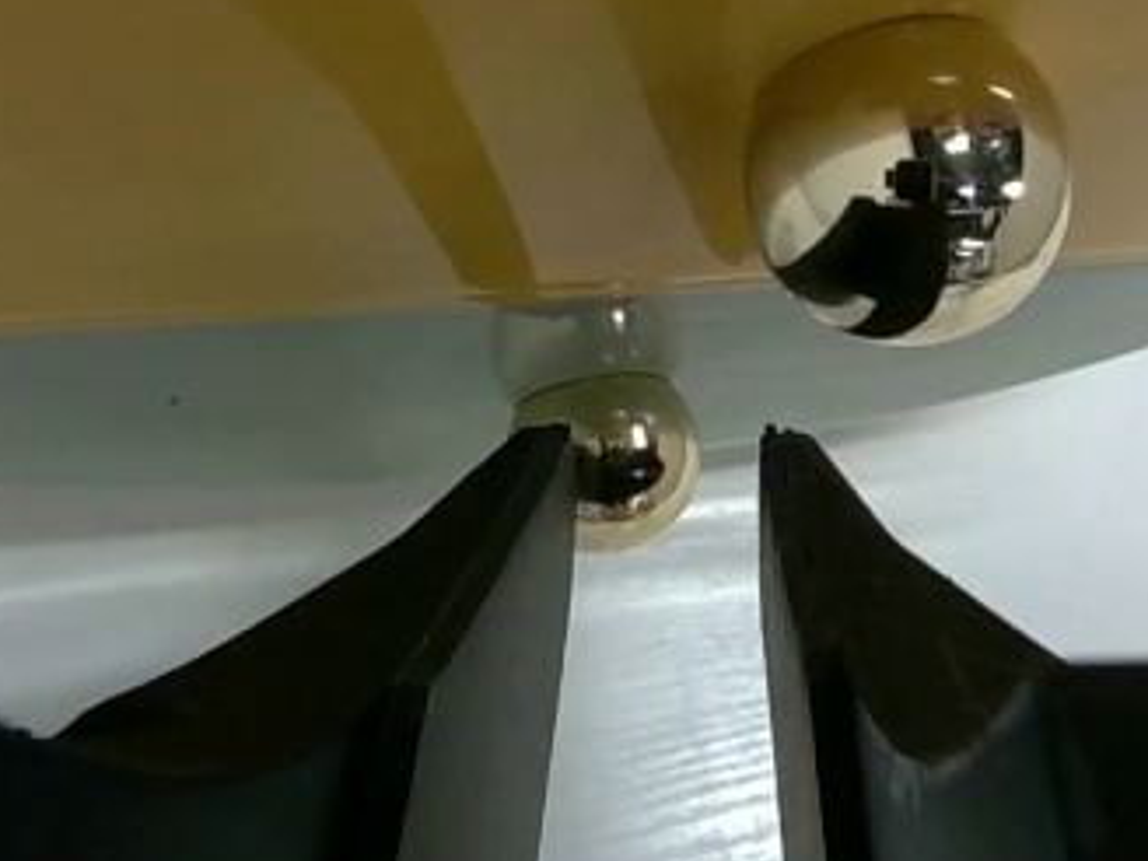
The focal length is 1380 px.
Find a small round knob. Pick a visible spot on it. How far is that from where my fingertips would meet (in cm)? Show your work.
Where the fingertips would meet: pixel (654, 466), depth ≈ 14.9 cm
Small round knob: pixel (908, 152), depth ≈ 8.6 cm
Ahead = object depth − fingertip depth = 8.6 − 14.9 = -6.3 cm
Right of the fingertips ≈ 1.9 cm
Down from the fingertips ≈ -2.8 cm
Total distance = √(ahead² + right² + down²) = √((-6.3)² + 1.9² + (-2.8)²) = 7.2 cm
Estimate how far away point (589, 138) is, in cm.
9.8
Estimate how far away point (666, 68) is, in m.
0.09
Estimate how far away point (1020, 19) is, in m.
0.09
